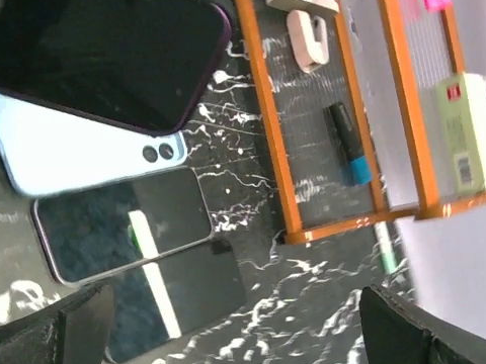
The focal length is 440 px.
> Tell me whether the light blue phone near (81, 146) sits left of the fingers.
yes
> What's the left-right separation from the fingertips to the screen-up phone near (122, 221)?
left 0.102 m
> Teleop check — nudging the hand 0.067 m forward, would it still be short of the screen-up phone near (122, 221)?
yes
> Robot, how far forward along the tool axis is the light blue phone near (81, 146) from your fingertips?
0.199 m
